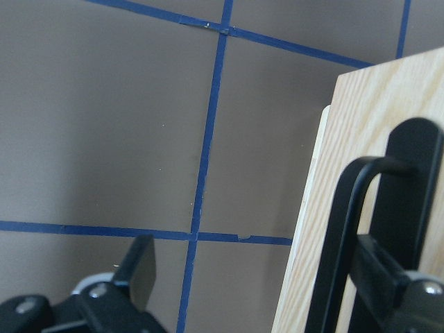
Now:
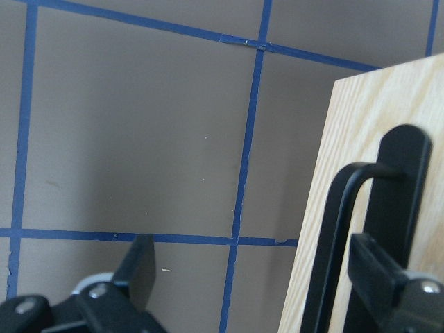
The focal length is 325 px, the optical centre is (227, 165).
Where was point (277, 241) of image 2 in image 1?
[239, 238]
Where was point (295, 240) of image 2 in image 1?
[261, 237]
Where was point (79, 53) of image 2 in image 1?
[23, 29]
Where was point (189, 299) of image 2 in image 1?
hidden
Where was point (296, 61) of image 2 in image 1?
[262, 47]
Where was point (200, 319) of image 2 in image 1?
hidden
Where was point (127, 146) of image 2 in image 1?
[76, 131]
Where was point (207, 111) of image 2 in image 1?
[165, 97]
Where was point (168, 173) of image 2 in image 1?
[121, 163]
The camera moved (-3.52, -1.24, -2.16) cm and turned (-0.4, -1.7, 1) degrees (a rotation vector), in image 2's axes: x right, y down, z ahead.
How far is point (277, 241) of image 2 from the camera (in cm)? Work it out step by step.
In image 1: (239, 238)
Lens distortion: small
With the camera's turn undone = (239, 238) rotated by (0.4, 1.7, -1) degrees = (250, 235)
Disparity in x = 250 - 277 = -27 px
Pixels from centre = 250 - 227 = 23 px
Depth = (focal length · move right - pixels from centre · move ahead) / disparity = (325 · (-3.52) - 23 · (-2.16)) / (-27) = (-1144 - (-49.68)) / (-27) = -1094.32 / (-27) = 40.5 cm
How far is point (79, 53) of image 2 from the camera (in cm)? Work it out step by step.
In image 1: (23, 29)
Lens distortion: small
With the camera's turn undone = (23, 29) rotated by (0.4, 1.7, -1) degrees = (33, 32)
Disparity in x = 33 - 79 = -46 px
Pixels from centre = 33 - 227 = -194 px
Depth = (focal length · move right - pixels from centre · move ahead) / disparity = (325 · (-3.52) - (-194) · (-2.16)) / (-46) = (-1144 - 419.04) / (-46) = -1563.04 / (-46) = 34.0 cm
